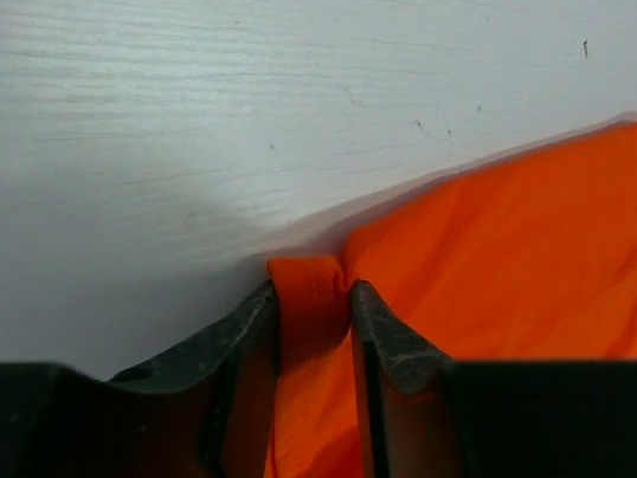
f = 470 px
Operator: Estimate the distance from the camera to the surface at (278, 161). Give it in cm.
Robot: 14.1cm or so.
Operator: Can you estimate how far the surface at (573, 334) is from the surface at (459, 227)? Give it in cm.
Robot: 18.1cm or so.
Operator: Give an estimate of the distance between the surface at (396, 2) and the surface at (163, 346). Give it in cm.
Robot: 13.0cm or so.
